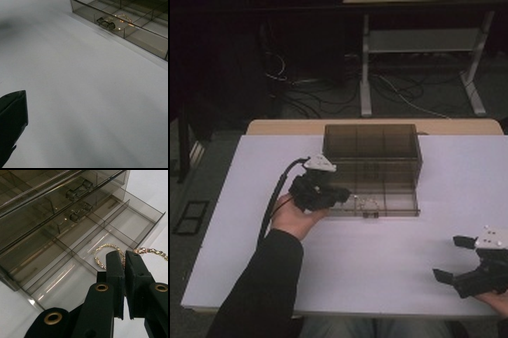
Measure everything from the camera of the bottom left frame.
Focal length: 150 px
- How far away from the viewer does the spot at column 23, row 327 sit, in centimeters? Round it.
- 19 cm
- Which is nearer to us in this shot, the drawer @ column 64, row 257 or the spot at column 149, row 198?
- the drawer @ column 64, row 257
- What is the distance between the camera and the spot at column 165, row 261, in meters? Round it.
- 0.22 m
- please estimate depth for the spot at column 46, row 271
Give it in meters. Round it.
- 0.22 m
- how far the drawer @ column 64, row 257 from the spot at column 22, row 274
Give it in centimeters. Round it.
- 6 cm
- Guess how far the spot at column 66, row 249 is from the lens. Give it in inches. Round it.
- 9 in
